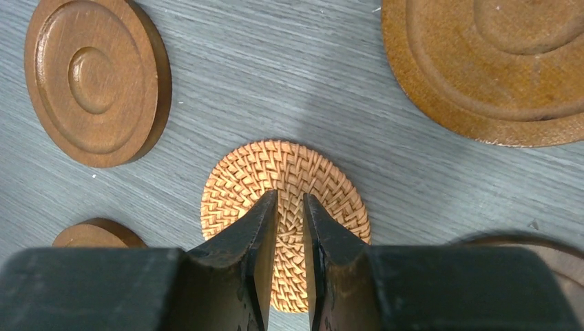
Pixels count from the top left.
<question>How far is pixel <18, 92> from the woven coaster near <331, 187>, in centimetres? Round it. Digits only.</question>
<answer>24</answer>
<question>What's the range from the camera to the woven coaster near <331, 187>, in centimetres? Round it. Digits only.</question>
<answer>15</answer>
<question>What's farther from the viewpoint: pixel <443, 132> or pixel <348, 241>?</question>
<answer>pixel <443, 132></answer>
